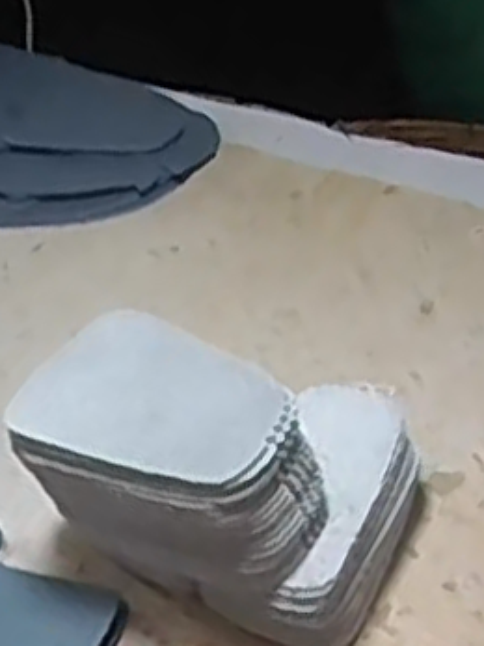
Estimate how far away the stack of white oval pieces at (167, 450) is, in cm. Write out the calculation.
Opposite edges: (32, 372), (318, 538)
Physical size ≈ 12.6 cm
Size in the image = sqrt((318 - 32)^2 + (538 - 372)^2) = 331 px
Focal length ≈ 1140 px
Distance = focal length * physical size / size in the image = 1140 * 12.6 / 331 = 43.4 cm
